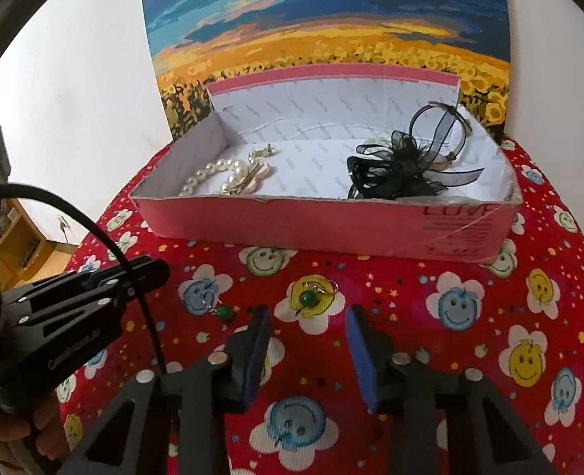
Operator: From the camera, how far is the sunflower painting @ x=326, y=36? I need it in cm.
Robot: 22.0 cm.
Operator: From the camera, how far is the earring @ x=311, y=294? I need it in cm.
Robot: 14.4 cm.
Operator: From the camera, how far is the pink cardboard box @ x=326, y=226? I need it in cm.
Robot: 13.9 cm.
Operator: From the camera, how far is point x=211, y=181? I need it in cm.
Robot: 24.9 cm.
Operator: From the camera, how far is point x=425, y=201? I need it in cm.
Robot: 11.0 cm.
Operator: From the camera, how far is point x=340, y=80? I need it in cm.
Robot: 21.2 cm.
Operator: Estimate the camera's range to point x=137, y=144. I need it in cm.
Robot: Point x=137, y=144 sits about 46.1 cm away.
Operator: What is the distance between the camera and point x=474, y=92? I need it in cm.
Robot: Maybe 20.5 cm.
